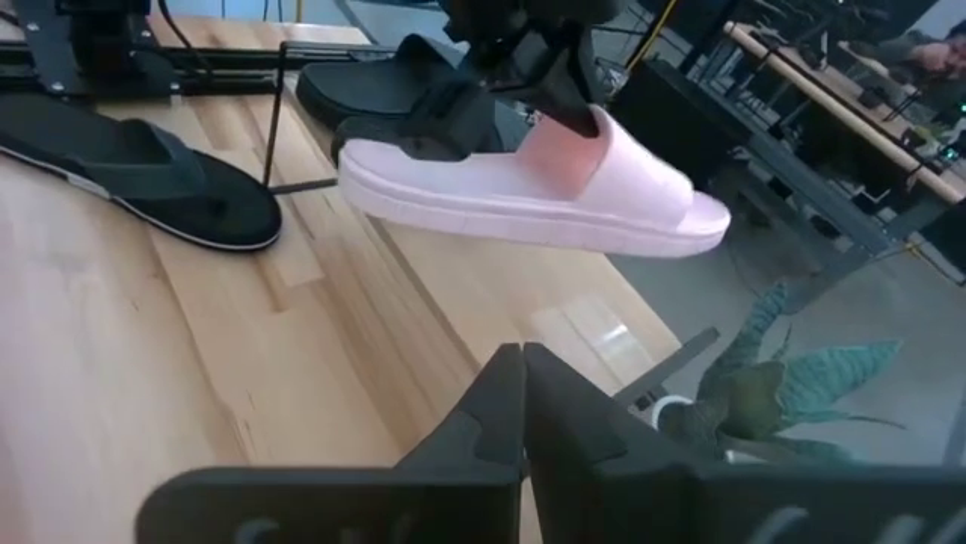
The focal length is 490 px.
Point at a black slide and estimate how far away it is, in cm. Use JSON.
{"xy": [123, 159], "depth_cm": 45.7}
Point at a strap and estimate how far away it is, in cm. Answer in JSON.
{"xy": [169, 179], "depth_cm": 45.8}
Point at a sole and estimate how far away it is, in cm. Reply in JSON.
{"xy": [559, 233], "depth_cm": 29.0}
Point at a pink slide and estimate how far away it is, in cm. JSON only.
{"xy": [578, 194], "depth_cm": 28.2}
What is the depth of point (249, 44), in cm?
69.9
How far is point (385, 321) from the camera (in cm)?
50.8
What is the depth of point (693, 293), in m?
2.216
